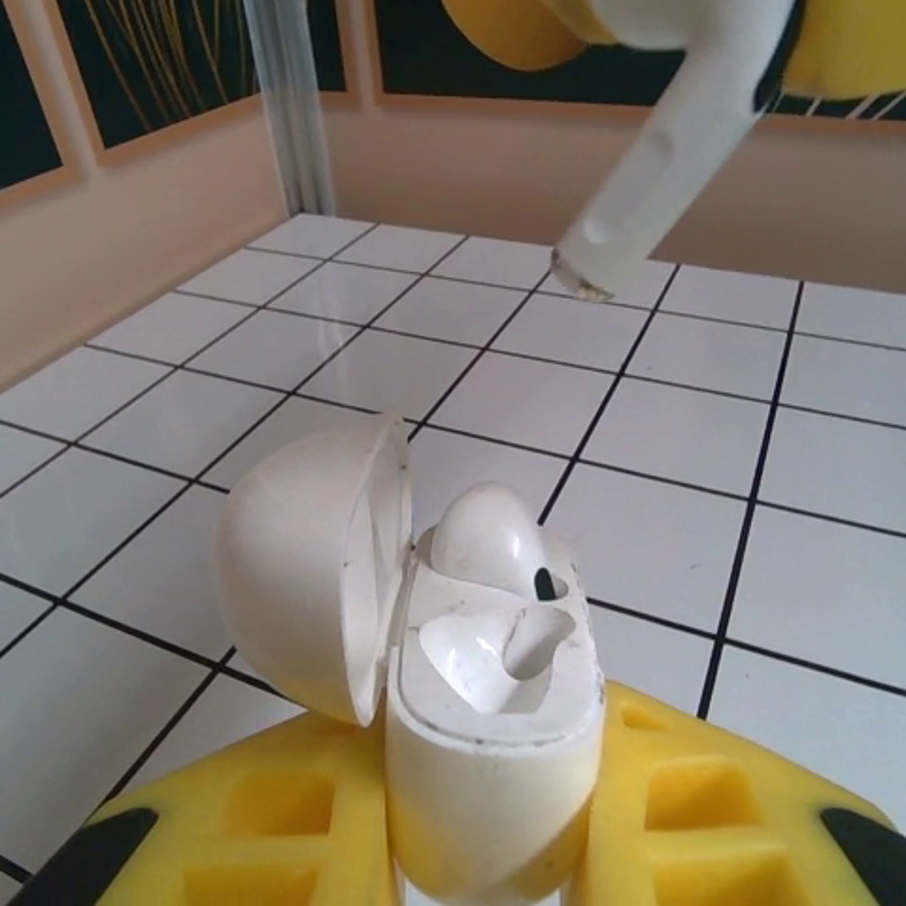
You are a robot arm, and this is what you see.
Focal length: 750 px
Trimming a strip off just one side edge, which side, right or left, would you crop to cut out the lid but keep the earbud @ (487, 542)?
=> left
If a finger tracing straight across the picture must touch the earbud @ (487, 542) before the lid, does it start from the left or right?
=> right
